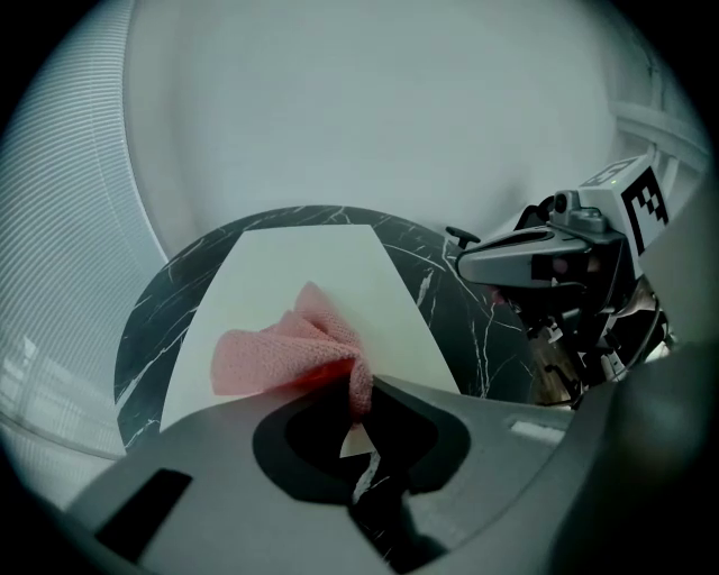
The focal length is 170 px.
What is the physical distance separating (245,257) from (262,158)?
766 mm

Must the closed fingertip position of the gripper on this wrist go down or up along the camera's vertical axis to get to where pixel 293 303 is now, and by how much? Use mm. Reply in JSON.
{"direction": "up", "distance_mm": 38}

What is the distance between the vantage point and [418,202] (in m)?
0.789

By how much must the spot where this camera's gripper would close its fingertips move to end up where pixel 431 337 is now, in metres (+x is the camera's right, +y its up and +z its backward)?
(0.060, 0.008, -0.038)

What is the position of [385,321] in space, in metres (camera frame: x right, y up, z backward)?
(0.026, -0.032, -0.160)

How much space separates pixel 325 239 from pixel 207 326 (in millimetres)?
200

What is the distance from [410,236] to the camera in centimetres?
45.4

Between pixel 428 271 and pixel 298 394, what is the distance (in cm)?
33.1

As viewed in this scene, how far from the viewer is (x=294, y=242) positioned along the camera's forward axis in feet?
0.834

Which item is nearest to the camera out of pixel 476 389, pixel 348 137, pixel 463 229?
pixel 476 389

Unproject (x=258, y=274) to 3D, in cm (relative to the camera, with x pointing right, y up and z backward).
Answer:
(-12.5, 1.8, -19.3)

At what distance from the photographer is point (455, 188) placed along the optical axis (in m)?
0.729

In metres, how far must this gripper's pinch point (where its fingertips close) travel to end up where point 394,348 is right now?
0.038

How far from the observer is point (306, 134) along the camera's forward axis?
573 millimetres

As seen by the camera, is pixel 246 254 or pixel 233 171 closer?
pixel 246 254

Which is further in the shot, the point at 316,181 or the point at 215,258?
the point at 316,181

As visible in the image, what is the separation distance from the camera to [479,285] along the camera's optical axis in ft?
1.066

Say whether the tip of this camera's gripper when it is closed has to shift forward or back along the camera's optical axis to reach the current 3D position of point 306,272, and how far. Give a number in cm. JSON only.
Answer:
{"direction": "forward", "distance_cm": 9.3}

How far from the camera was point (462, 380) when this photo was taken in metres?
0.179

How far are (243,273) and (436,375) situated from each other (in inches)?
9.49

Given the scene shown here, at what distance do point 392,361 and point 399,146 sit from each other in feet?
2.831

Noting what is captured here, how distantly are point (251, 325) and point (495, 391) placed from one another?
0.299 metres

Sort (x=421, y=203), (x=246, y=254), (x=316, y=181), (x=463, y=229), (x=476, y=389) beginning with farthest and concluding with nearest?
(x=463, y=229), (x=421, y=203), (x=316, y=181), (x=246, y=254), (x=476, y=389)

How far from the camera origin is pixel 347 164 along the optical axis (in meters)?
0.671

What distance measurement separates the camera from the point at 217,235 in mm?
379

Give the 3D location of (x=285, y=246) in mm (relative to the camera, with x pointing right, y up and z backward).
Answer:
(-111, 65, -242)
